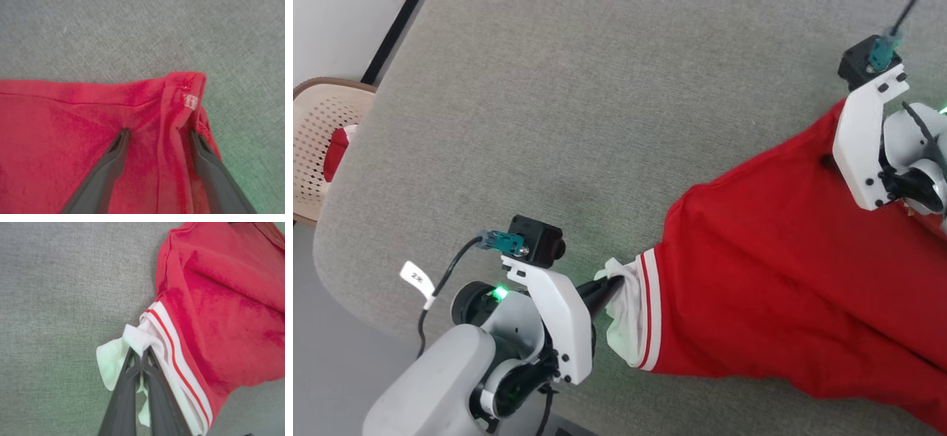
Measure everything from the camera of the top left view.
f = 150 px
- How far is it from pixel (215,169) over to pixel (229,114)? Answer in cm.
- approx. 4.2 cm
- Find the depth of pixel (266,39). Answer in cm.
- approx. 9.0 cm
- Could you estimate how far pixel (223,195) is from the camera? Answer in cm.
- approx. 5.9 cm
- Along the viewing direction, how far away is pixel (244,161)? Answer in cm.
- approx. 9.2 cm
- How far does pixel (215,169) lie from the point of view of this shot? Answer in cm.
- approx. 7.0 cm
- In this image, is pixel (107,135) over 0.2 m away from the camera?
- no
